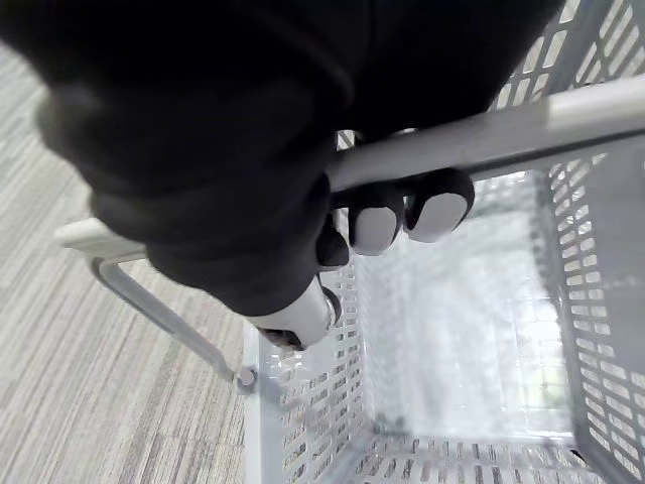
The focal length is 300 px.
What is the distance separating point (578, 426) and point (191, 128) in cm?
38.3

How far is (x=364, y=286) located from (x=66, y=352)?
710mm

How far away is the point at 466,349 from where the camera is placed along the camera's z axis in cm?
31.8

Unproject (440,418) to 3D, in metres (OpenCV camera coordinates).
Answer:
(0.131, 0.171, 0.318)

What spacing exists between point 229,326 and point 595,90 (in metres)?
0.649

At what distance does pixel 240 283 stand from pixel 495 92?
0.229 ft

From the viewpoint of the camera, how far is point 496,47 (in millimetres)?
54

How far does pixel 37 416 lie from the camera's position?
24.19 inches

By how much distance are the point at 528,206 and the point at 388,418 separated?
27.5 cm

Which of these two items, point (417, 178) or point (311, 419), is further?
point (311, 419)

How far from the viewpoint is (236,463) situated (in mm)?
512

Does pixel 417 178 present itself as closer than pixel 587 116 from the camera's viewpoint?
No

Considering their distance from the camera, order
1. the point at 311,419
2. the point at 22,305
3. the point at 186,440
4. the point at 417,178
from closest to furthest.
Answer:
1. the point at 417,178
2. the point at 311,419
3. the point at 186,440
4. the point at 22,305

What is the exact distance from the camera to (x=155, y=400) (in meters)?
0.588

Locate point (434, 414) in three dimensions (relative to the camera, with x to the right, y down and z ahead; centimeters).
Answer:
(12.6, 16.8, 32.0)

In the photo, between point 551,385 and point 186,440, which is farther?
point 186,440

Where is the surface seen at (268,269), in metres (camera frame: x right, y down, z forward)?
(-0.010, 0.003, 0.068)

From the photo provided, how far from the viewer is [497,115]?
0.069m

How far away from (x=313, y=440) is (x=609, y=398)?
0.758ft

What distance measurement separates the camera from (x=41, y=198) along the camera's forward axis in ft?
3.048

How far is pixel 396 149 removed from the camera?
0.077m

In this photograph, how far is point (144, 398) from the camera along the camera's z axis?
0.594 metres

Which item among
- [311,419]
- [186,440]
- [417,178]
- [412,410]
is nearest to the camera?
[417,178]
